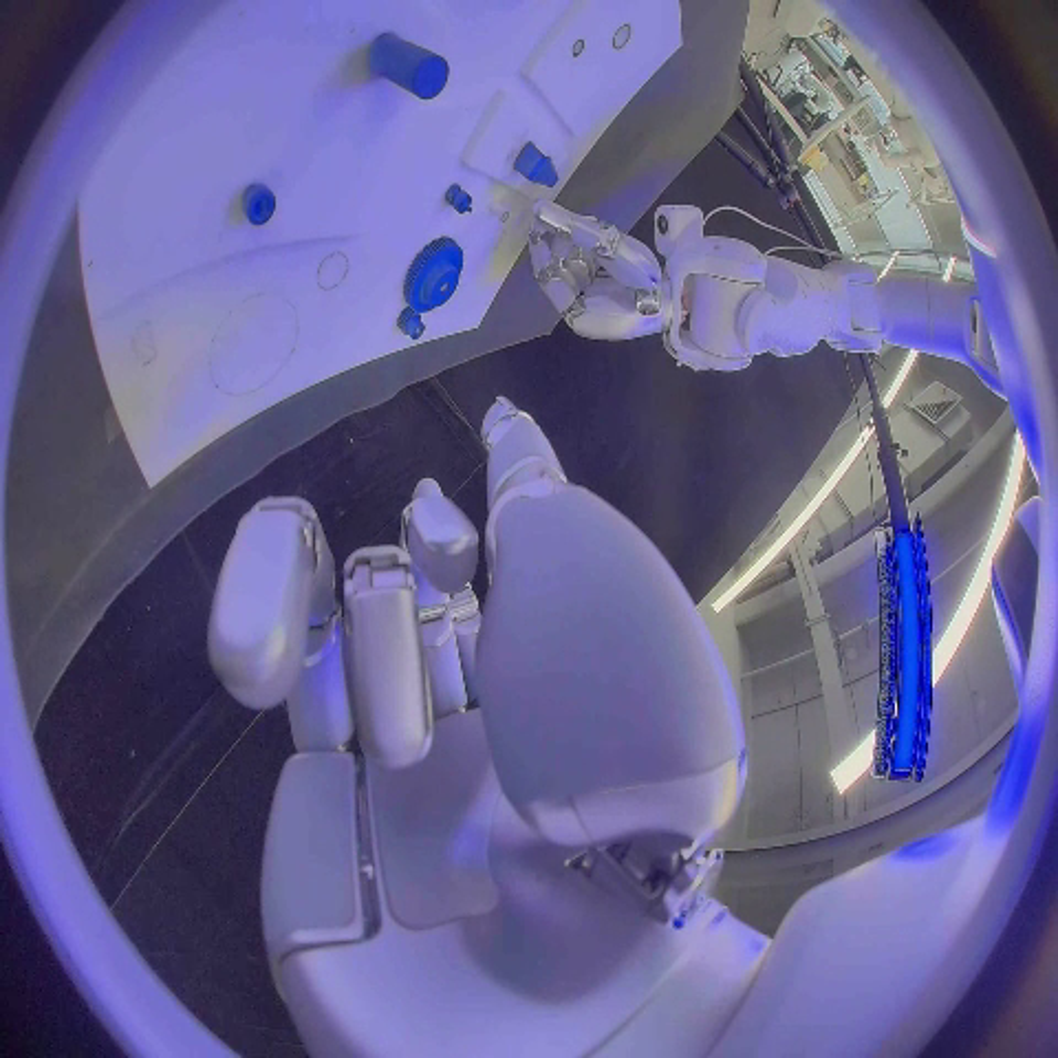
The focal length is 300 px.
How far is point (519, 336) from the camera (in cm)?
56.8
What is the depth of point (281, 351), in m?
0.153
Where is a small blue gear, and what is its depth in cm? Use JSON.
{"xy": [435, 274], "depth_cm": 20.8}
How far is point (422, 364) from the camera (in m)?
0.352
